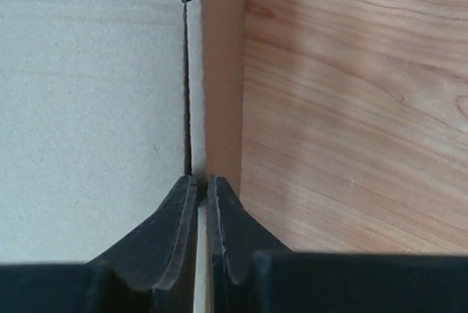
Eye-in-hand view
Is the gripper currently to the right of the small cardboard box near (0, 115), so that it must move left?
yes
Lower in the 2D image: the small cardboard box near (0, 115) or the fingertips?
the fingertips
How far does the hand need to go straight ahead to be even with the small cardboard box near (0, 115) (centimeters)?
3.0 cm
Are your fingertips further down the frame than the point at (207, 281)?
no
